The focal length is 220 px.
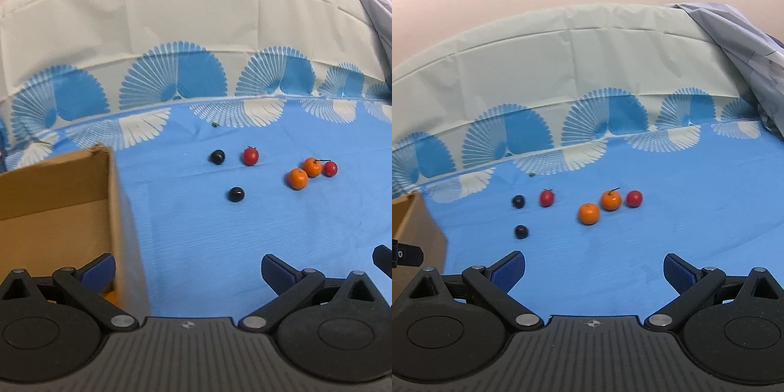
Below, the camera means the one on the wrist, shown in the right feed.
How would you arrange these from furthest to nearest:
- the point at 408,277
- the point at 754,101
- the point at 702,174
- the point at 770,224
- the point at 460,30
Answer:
the point at 754,101
the point at 460,30
the point at 702,174
the point at 770,224
the point at 408,277

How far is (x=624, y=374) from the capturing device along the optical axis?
0.036m

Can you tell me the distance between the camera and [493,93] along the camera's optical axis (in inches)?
20.74

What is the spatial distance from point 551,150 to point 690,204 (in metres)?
0.389

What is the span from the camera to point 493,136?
0.571 m

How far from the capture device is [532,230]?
15.40 inches

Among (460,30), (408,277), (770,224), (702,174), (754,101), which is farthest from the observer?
(754,101)

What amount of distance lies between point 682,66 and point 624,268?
64.3cm

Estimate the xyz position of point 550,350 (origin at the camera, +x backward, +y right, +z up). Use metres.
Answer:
(-0.044, -0.009, -0.037)

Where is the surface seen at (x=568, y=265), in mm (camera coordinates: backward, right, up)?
(-324, -30, -103)

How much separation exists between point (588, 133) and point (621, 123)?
0.101 meters

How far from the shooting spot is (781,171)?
42.3 centimetres

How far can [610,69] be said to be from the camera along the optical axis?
0.565 meters

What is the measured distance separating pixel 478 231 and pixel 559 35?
53.6cm

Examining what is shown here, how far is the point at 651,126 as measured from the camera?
0.651 m

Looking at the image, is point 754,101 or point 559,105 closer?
point 559,105

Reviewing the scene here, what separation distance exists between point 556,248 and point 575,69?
47.3cm

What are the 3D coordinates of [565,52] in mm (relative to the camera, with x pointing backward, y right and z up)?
(-525, -65, 391)

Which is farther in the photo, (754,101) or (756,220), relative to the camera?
(754,101)

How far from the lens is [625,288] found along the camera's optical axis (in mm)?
278

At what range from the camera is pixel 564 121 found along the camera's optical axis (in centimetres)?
60.2

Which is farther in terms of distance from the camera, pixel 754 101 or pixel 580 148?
pixel 754 101

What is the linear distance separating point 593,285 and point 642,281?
67 mm
